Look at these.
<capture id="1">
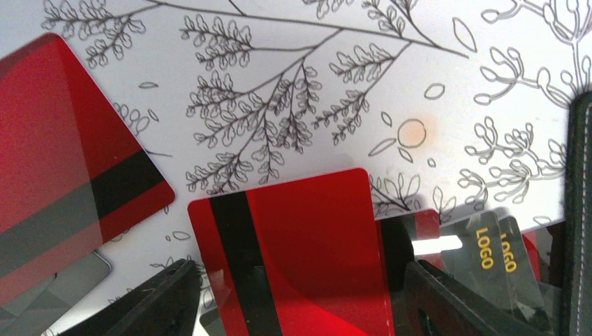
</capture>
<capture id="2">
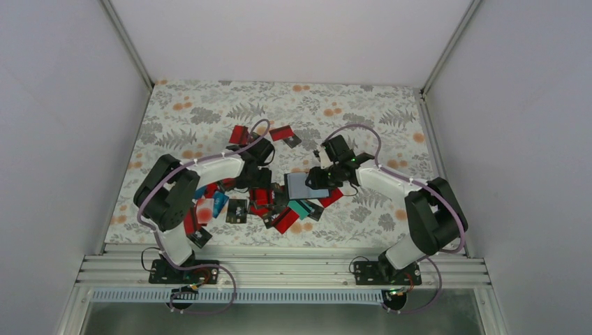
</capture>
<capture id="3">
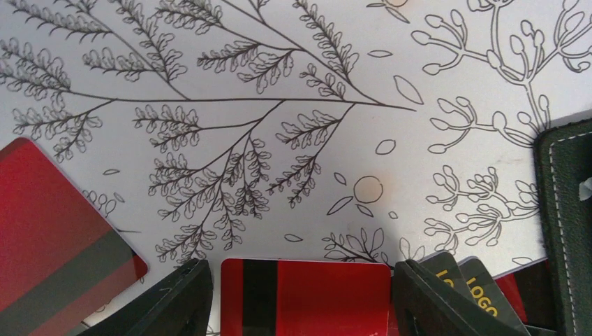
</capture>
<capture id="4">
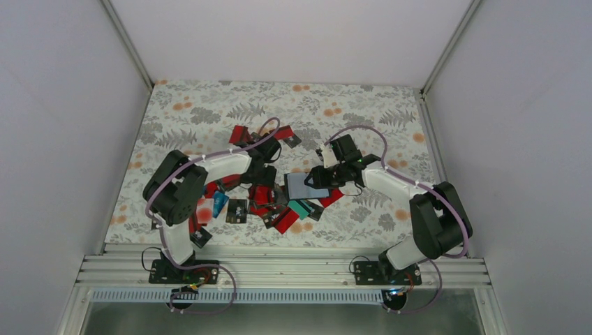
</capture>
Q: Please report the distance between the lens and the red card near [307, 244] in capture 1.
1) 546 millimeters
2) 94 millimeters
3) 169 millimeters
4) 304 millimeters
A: 2)
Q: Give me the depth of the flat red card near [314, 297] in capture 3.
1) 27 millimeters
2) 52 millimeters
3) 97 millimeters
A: 3)
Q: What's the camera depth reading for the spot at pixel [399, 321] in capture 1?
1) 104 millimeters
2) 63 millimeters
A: 1)
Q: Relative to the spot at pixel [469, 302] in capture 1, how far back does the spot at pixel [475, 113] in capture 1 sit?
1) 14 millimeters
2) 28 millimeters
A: 2)
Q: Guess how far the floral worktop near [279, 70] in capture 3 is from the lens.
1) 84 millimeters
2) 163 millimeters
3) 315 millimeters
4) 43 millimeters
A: 1)
